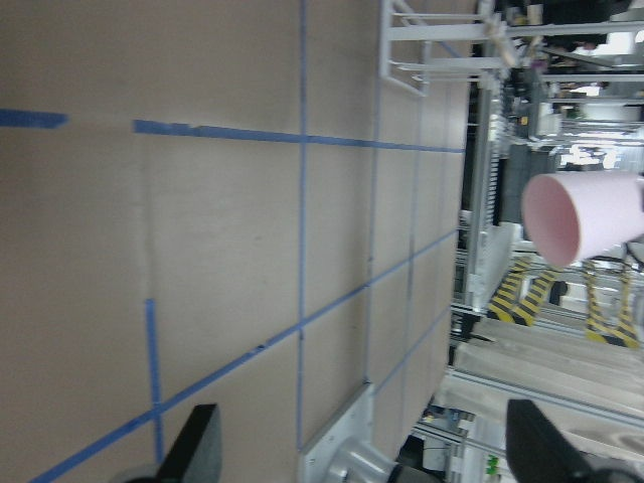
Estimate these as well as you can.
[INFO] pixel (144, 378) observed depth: 0.393 metres
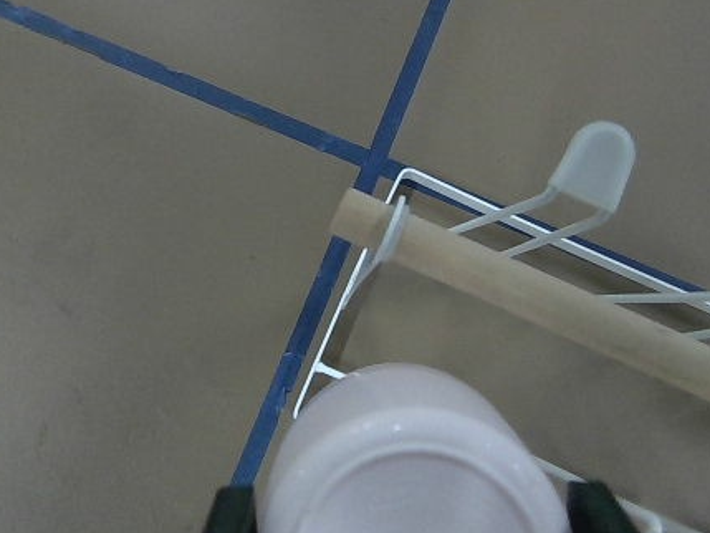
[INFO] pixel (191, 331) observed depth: 0.365 metres
